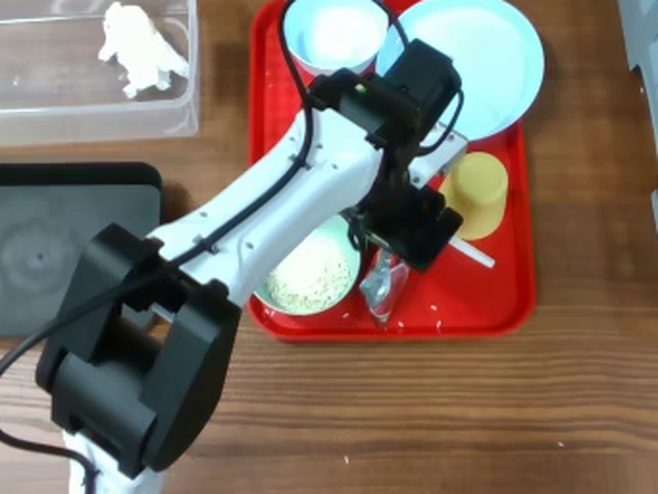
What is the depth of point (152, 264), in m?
0.489
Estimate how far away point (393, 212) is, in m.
0.757
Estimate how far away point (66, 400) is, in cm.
50.8
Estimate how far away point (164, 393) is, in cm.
47.9
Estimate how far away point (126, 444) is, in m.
0.500
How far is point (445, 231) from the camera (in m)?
0.796
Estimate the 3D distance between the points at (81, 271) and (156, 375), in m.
0.070
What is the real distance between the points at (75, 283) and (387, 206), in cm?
31.8
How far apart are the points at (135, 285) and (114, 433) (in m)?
0.085
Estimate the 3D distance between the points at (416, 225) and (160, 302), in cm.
31.5
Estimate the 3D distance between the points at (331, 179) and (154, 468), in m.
0.206
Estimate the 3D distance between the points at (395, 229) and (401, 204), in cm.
2.9
